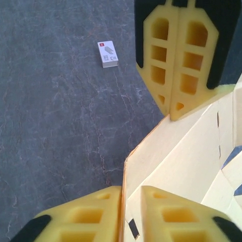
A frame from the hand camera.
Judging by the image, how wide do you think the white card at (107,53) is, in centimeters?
I'd say 3.1 cm.
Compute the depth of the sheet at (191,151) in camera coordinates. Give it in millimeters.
It's 174 mm away.
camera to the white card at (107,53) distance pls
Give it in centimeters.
It's 38.8 cm away.
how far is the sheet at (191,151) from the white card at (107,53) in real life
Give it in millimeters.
It comes to 284 mm.
